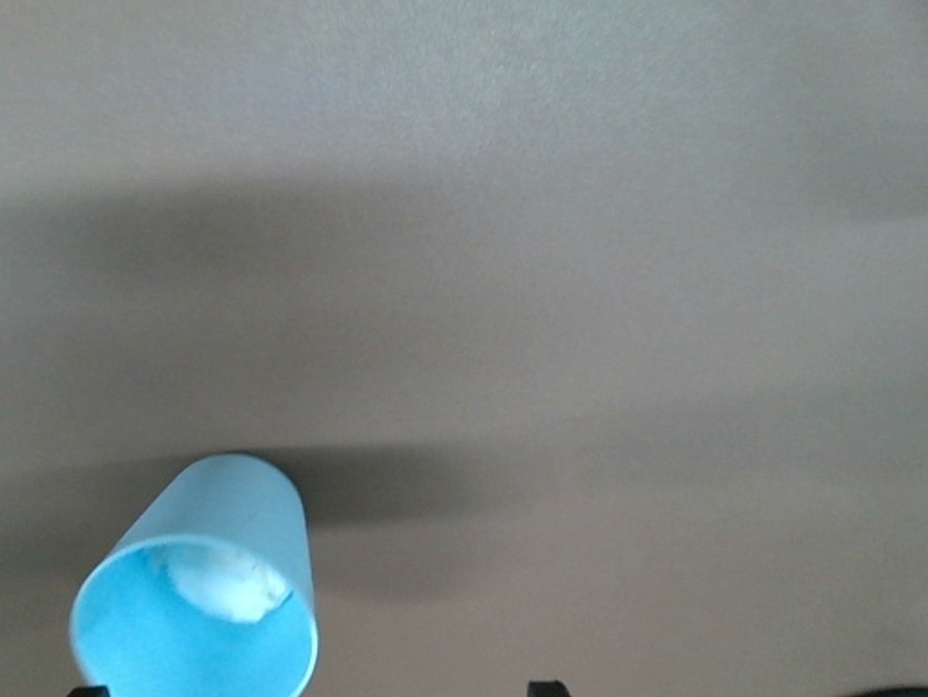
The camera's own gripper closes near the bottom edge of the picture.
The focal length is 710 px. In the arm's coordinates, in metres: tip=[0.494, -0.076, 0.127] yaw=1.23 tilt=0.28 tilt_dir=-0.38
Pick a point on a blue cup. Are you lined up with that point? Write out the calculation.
Blue cup: pixel (192, 623)
Going straight down, the gripper lands at: (342, 458)
Gap right in the picture ~ -0.061 m
Gap up in the picture ~ -0.060 m
Picture right, in the arm's axes = (cos(yaw), sin(yaw)) = (cos(1.23), sin(1.23)) = (0.334, 0.942)
Picture up, in the arm's axes = (-sin(yaw), cos(yaw)) = (-0.942, 0.334)
Move = gap right * picture right + gap up * picture up = -0.061 * (0.334, 0.942) + (-0.060) * (-0.942, 0.334) = (0.036, -0.078) m
Goal = tip + move = (0.494, -0.076) + (0.036, -0.078) = (0.530, -0.154) m
Distance to move = sqrt(0.036**2 + (-0.078)**2) = 0.086 m
Lined up (within 0.02 m)? 0.086 >= 0.02, so no
